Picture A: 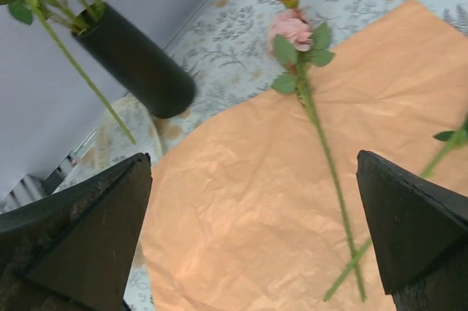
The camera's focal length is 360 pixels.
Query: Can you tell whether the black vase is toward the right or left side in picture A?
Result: left
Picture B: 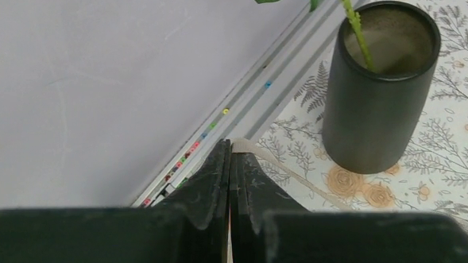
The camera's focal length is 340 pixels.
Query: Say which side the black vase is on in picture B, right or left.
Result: right
